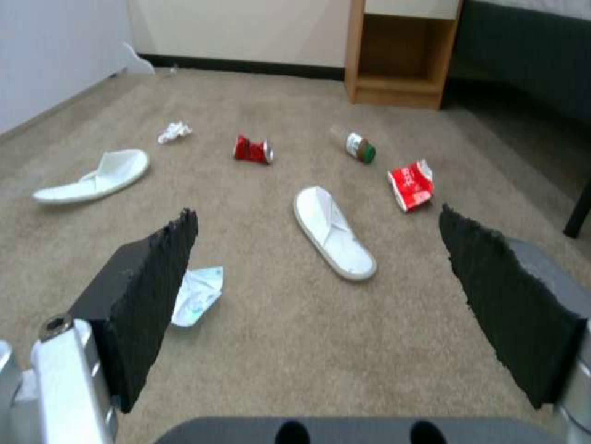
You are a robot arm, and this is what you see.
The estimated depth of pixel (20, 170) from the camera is 797 millimeters.
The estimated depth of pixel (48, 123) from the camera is 1024 millimeters.
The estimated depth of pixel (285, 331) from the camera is 492 millimeters.
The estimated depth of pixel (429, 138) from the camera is 1099 millimeters.
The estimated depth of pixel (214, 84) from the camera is 1428 millimeters.
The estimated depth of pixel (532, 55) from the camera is 844 millimeters.
